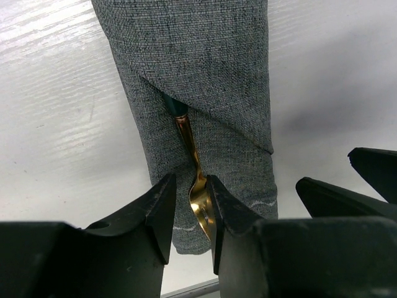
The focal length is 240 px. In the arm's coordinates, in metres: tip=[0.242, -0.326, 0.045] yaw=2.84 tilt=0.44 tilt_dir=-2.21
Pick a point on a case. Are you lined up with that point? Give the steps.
Case: pixel (211, 80)
Spot straight below the gripper: (188, 168)
Gap right in the picture ≈ 0.013 m
Gap up in the picture ≈ 0.057 m
Picture right, in the arm's axes = (cos(yaw), sin(yaw)) = (cos(2.84), sin(2.84)) = (-0.955, 0.297)
Picture up, in the arm's axes = (-sin(yaw), cos(yaw)) = (-0.297, -0.955)
Move = gap right × picture right + gap up × picture up = 0.013 × (-0.955, 0.297) + 0.057 × (-0.297, -0.955) = (-0.029, -0.051) m
New position = tip + move = (0.242, -0.326) + (-0.029, -0.051) = (0.213, -0.377) m
Distance to move = √((-0.029)² + (-0.051)²) = 0.059 m
Lined up (within 0.02 m)? 0.059 ≥ 0.02, so no
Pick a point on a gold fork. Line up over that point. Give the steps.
Gold fork: pixel (199, 192)
Spot straight below the gripper: (188, 168)
Gap right in the picture ≈ 0.007 m
Gap up in the picture ≈ -0.021 m
Picture right, in the arm's axes = (cos(yaw), sin(yaw)) = (cos(2.84), sin(2.84)) = (-0.955, 0.297)
Picture up, in the arm's axes = (-sin(yaw), cos(yaw)) = (-0.297, -0.955)
Move = gap right × picture right + gap up × picture up = 0.007 × (-0.955, 0.297) + (-0.021) × (-0.297, -0.955) = (0.000, 0.022) m
New position = tip + move = (0.242, -0.326) + (0.000, 0.022) = (0.242, -0.304) m
Distance to move = √(0.000² + 0.022²) = 0.022 m
Lined up to begin with (within 0.02 m)? 0.022 ≥ 0.02, so no
